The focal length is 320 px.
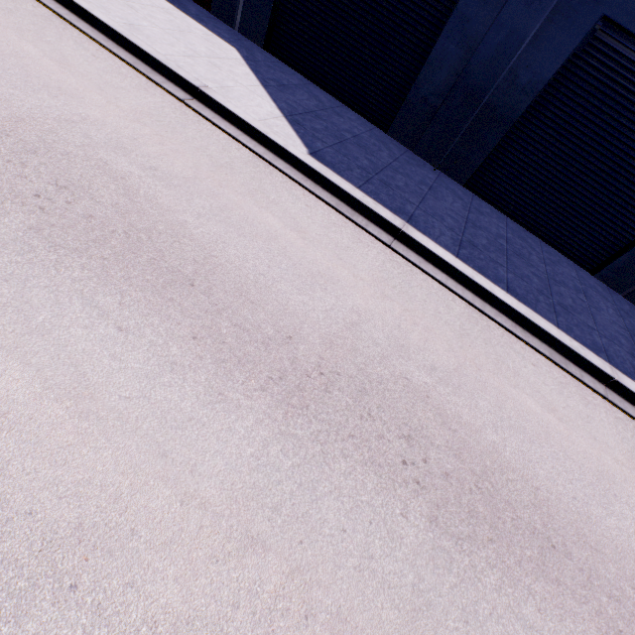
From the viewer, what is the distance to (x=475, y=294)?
6.33 metres

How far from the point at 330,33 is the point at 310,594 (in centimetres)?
1311

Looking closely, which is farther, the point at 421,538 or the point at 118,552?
the point at 421,538

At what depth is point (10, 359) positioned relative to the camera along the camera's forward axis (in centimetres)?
251

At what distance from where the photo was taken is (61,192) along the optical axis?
372 centimetres

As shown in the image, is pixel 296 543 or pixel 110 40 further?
pixel 110 40

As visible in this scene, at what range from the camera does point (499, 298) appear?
619 cm

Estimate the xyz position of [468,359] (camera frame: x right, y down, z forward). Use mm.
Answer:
(2387, 665, 5008)

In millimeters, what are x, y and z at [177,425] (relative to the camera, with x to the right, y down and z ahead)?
(-1198, 919, 2709)

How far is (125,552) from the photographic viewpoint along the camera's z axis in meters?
2.11

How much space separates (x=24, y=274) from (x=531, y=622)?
568 cm

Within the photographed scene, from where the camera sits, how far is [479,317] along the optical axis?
5.98 m

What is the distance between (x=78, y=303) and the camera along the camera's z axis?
9.86ft

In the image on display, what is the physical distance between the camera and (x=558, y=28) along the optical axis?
7.58 m

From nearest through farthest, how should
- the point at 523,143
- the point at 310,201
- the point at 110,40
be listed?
1. the point at 310,201
2. the point at 110,40
3. the point at 523,143

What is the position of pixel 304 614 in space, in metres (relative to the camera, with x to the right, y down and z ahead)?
(-0.10, 2.14, 2.29)

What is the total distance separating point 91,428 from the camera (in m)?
2.45

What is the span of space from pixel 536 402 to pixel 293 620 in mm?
4674

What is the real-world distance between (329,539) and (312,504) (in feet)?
0.96

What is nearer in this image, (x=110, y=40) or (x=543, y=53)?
(x=110, y=40)

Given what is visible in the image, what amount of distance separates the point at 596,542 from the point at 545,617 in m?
1.46

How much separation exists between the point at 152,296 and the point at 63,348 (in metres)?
0.93

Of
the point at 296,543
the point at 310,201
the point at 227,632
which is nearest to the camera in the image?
the point at 227,632
